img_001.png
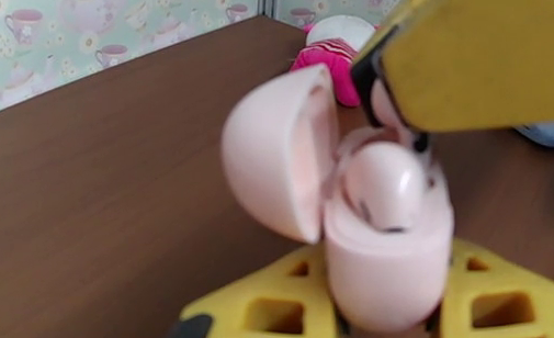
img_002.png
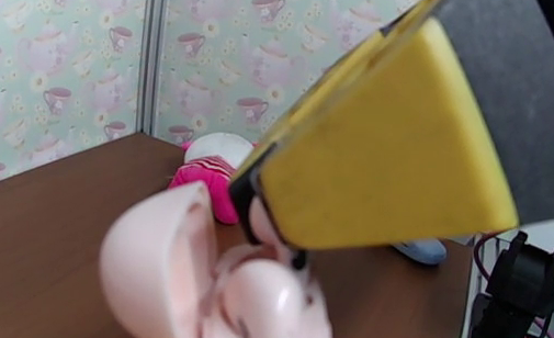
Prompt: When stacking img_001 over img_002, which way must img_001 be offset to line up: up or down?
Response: down

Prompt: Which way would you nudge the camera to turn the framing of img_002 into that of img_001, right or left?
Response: left

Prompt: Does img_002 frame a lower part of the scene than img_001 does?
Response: no

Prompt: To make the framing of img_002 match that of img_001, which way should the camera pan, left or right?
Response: left

